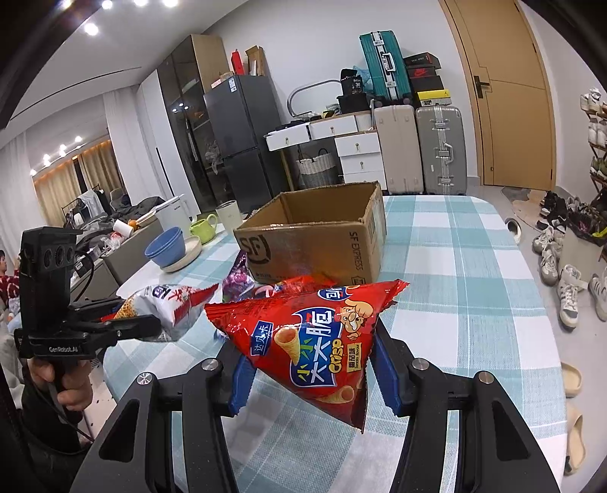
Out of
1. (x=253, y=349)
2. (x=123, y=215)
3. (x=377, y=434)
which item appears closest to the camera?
(x=253, y=349)

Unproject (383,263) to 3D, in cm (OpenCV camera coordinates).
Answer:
(12.6, 0.1, 41.3)

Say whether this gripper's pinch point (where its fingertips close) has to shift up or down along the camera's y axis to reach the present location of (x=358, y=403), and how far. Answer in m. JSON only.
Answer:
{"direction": "down", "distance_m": 0.026}

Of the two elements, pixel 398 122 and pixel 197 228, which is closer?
pixel 197 228

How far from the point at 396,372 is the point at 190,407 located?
6.9 cm

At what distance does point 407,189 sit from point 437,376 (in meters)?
2.159

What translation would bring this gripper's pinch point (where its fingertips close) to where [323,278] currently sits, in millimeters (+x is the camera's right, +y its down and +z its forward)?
(13, -12, 232)

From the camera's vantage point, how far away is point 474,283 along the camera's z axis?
0.307 metres

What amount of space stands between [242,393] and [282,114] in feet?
11.194

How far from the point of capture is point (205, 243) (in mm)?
1065

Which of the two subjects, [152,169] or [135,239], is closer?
[135,239]

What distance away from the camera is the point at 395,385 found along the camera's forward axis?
6.8cm

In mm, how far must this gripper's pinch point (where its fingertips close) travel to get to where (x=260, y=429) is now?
177

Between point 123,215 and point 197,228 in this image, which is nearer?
point 197,228

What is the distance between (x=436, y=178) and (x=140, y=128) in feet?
15.350

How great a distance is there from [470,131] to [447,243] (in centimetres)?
265.5

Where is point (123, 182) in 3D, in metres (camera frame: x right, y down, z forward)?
(-3.379, -1.419, 2.884)

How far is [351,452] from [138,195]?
4487 millimetres

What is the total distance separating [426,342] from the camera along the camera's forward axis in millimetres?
252

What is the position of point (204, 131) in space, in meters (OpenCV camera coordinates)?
(-1.627, -1.940, 2.768)

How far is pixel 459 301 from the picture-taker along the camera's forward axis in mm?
288

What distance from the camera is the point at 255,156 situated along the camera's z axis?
2.584 meters

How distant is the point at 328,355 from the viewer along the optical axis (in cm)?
8.8

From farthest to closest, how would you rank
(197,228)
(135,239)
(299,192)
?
(135,239) → (197,228) → (299,192)

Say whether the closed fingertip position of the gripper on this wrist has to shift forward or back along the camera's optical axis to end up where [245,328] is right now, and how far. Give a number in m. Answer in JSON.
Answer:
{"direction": "back", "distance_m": 0.037}

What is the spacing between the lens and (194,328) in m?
0.380

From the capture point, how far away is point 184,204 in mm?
1158
